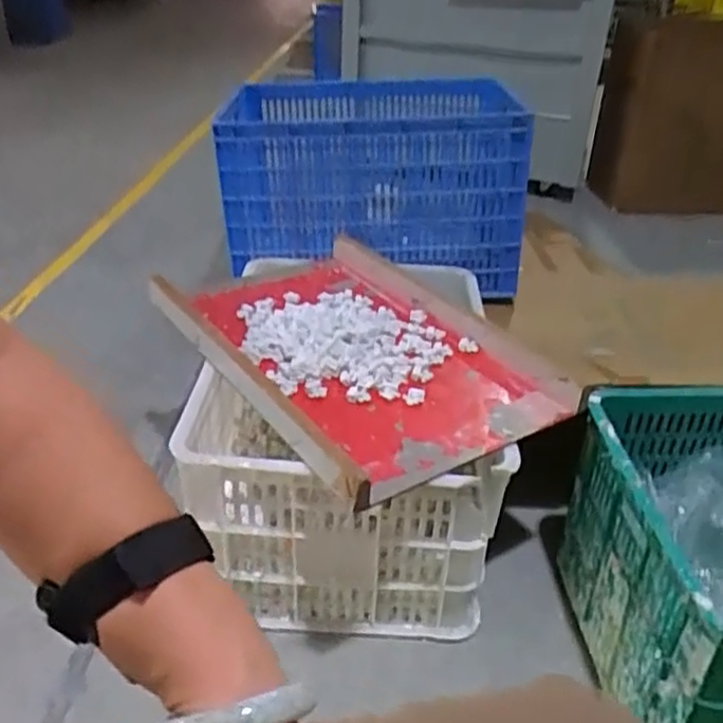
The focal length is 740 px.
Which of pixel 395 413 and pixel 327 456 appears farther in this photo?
pixel 395 413

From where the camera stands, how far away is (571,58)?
2072mm

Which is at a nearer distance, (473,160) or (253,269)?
(253,269)

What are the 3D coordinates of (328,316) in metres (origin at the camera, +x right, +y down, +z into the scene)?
(-0.049, -0.067, 1.090)

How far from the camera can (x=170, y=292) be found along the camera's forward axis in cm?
110.6

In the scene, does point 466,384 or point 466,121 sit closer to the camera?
point 466,384

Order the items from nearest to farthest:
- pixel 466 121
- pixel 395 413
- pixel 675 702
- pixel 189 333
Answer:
pixel 675 702 < pixel 395 413 < pixel 189 333 < pixel 466 121

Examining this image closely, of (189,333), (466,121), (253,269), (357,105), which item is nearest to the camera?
(189,333)

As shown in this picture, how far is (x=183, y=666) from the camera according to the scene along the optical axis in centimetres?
30.2

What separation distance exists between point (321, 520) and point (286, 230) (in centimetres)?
72.3

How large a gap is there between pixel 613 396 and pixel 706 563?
282mm

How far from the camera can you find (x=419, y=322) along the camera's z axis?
1.131 m

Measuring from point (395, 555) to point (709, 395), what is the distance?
1.609ft

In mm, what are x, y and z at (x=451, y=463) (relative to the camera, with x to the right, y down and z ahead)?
(107, 121, 872)

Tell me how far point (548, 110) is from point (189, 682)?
7.131 feet

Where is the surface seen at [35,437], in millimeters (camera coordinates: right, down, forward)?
(-143, 33, 324)

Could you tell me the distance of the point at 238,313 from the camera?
1.148 meters

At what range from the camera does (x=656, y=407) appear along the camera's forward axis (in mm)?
1025

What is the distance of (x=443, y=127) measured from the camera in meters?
1.415

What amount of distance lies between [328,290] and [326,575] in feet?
1.546

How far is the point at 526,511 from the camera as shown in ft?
4.155

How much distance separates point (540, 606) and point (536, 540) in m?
0.114

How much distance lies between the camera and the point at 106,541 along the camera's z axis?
0.327 metres
